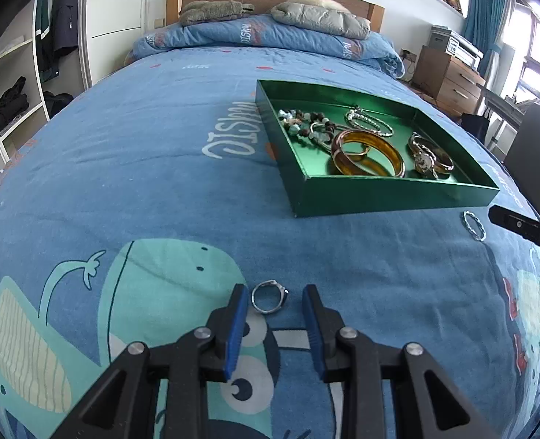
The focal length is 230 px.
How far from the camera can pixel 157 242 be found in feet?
0.43

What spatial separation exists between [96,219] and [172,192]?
6.8cm

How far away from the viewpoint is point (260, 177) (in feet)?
0.57

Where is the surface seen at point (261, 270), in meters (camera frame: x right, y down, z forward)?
(-0.005, 0.029, 0.127)

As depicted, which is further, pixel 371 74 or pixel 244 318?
pixel 371 74

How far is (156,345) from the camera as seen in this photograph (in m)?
0.10

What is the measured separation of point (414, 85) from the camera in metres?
1.32

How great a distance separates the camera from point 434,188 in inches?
6.01

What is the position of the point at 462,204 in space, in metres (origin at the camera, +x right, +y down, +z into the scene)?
(0.214, -0.021, 0.182)

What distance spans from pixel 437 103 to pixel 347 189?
5.999ft

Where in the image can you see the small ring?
(269, 301)

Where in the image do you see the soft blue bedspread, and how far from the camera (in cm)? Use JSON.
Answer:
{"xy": [139, 174], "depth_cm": 17.0}

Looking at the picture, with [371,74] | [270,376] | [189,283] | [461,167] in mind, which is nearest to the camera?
[270,376]

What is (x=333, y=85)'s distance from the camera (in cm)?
43.9

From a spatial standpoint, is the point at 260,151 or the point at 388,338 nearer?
the point at 388,338

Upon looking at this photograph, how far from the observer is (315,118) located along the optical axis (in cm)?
24.2

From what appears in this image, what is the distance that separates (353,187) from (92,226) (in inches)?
7.58

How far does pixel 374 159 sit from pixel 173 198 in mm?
196

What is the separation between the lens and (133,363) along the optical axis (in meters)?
0.06
